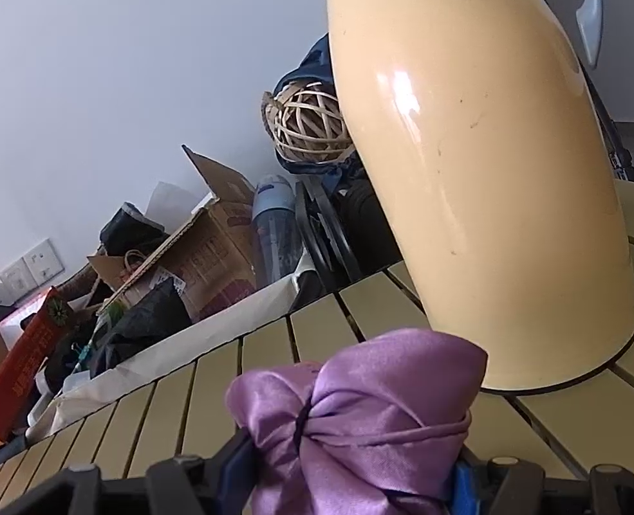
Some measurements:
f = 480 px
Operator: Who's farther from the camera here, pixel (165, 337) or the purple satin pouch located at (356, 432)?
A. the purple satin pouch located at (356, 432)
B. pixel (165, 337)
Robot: B
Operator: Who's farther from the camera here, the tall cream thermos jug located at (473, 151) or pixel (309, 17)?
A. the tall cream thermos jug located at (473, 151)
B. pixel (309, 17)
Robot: B
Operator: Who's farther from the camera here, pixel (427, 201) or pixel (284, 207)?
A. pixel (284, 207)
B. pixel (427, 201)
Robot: A
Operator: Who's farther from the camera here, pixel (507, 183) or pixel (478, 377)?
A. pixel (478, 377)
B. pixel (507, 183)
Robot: B
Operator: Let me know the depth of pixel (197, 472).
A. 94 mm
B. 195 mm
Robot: A
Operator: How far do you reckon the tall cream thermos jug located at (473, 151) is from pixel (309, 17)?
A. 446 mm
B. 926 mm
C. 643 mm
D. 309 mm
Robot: B
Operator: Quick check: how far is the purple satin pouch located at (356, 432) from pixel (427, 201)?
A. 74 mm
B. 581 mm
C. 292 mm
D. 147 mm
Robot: D
